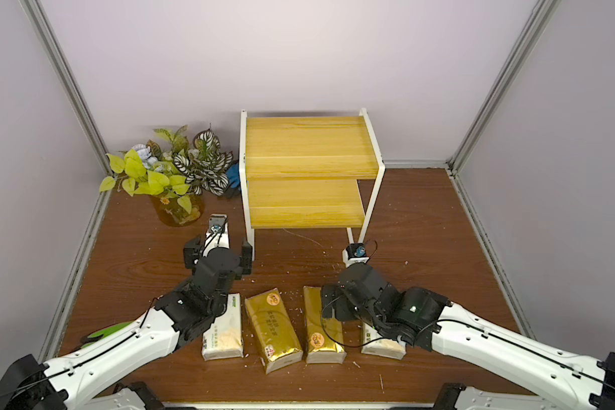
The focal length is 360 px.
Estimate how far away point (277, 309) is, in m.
0.848
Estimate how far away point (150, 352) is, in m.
0.535
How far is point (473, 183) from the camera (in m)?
1.189
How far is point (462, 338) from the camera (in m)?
0.495
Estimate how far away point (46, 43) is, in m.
0.907
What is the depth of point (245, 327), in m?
0.881
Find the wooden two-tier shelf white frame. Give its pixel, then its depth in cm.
(303, 173), 76.4 cm
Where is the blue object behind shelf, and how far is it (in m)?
(234, 181), 1.154 m
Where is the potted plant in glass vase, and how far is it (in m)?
(177, 168), 0.850 m
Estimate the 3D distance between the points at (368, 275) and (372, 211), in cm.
27.6
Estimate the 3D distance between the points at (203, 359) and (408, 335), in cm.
48.2
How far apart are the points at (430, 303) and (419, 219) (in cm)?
59.1
